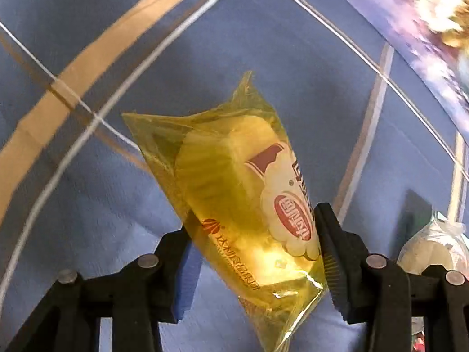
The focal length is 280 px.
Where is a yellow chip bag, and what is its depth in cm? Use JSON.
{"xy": [226, 167], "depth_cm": 8.7}
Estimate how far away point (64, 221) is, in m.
0.134
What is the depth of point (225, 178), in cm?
8.7
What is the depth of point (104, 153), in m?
0.157
